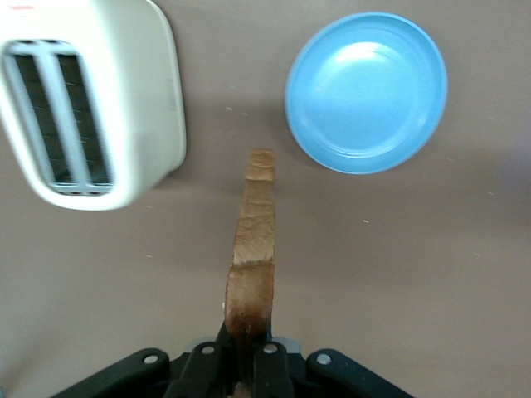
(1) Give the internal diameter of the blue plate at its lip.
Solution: 0.19m
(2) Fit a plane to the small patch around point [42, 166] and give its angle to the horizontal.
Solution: 27°
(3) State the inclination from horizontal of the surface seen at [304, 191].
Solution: 0°
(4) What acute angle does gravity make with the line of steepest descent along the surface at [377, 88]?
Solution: 89°
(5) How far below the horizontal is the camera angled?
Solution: 64°
